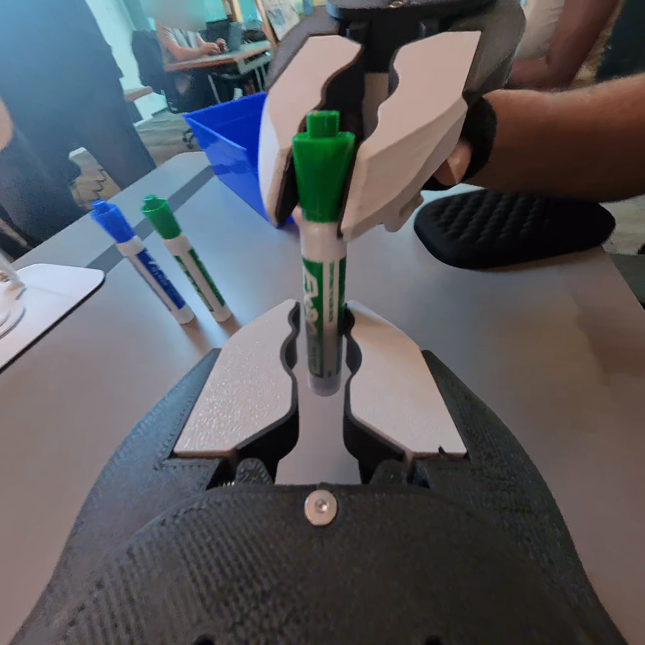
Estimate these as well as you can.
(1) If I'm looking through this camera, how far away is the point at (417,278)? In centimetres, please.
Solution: 27.6 centimetres.
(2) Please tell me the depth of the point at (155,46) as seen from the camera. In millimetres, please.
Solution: 2759 millimetres.
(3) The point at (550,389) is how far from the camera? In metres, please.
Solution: 0.187 metres.
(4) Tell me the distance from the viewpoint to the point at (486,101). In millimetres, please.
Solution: 107 millimetres.
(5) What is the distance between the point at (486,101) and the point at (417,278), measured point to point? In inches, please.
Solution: 7.0 inches.
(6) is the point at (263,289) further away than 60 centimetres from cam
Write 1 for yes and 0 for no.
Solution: 0
